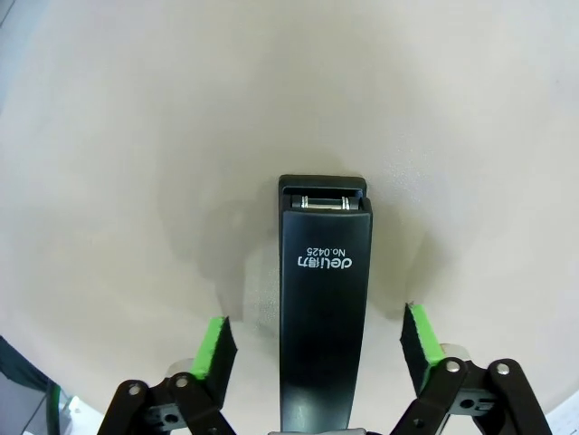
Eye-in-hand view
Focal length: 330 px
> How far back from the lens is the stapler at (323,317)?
roughly 10.4 cm
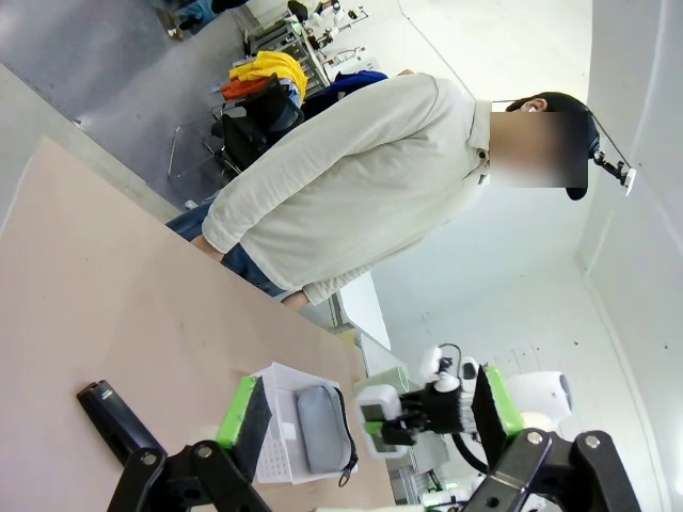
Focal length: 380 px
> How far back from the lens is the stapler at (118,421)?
roughly 34.5 cm
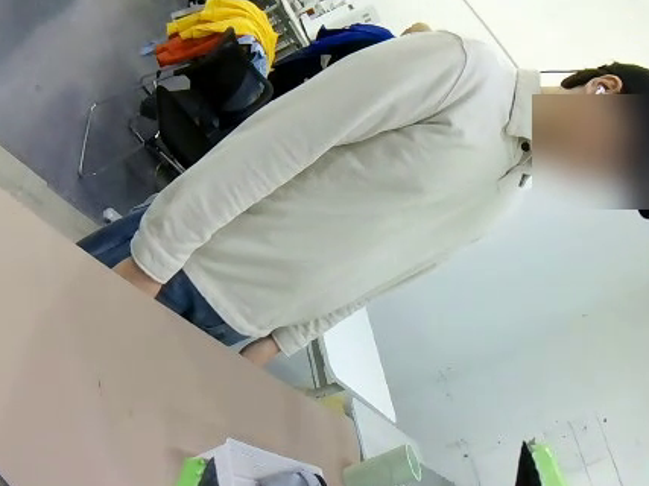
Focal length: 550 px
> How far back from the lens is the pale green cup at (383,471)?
roughly 108.6 cm
